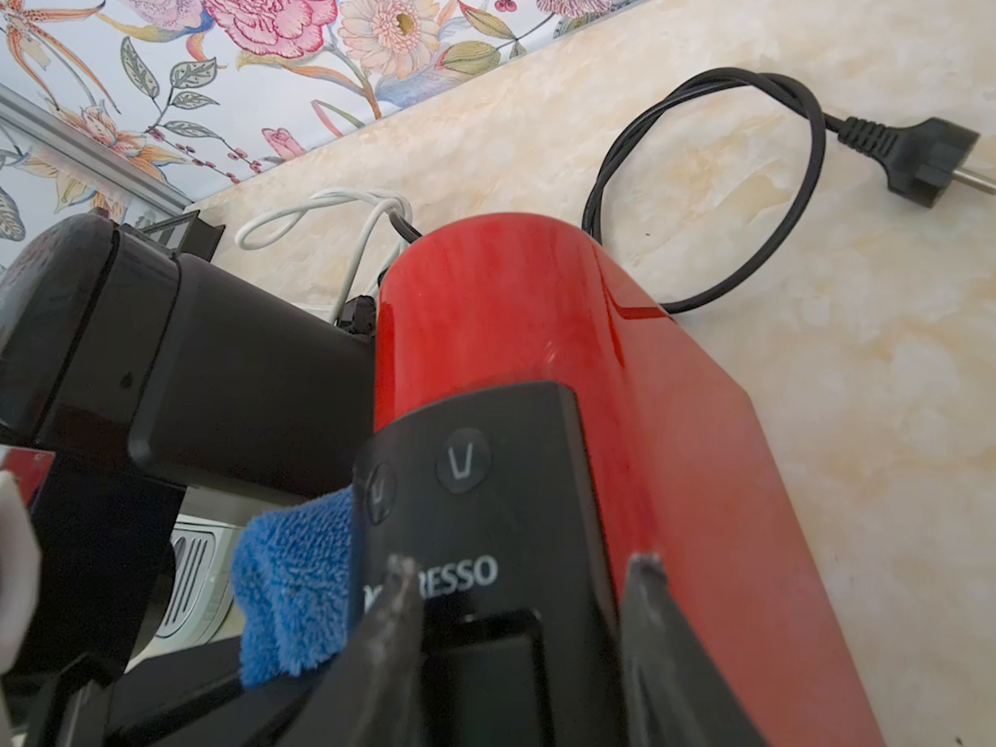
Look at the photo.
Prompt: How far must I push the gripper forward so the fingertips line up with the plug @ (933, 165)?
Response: approx. 18.6 cm

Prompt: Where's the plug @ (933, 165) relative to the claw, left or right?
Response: right

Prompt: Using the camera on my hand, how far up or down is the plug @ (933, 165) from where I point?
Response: 2.7 cm up

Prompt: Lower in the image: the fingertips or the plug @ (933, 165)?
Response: the fingertips

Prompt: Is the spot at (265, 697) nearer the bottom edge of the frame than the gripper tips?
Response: yes

